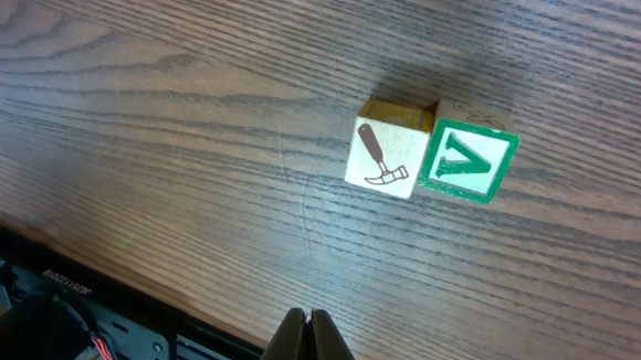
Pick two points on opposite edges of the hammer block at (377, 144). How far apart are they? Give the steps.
True span ≈ 2.9 cm
Endpoints: (351, 138), (423, 156)
Apparent span = √((423 − 351)² + (156 − 138)²) = 74 px
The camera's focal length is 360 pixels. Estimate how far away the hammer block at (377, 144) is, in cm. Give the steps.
Distance from the camera = focal length × true span ÷ apparent span = 360 × 2.9 ÷ 74 = 14.1 cm
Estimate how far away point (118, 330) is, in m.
0.293
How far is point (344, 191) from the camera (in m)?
0.193
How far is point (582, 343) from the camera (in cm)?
18.7
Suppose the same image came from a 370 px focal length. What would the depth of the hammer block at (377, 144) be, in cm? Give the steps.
Distance from the camera = focal length × true span ÷ apparent span = 370 × 2.9 ÷ 74 = 14.5 cm
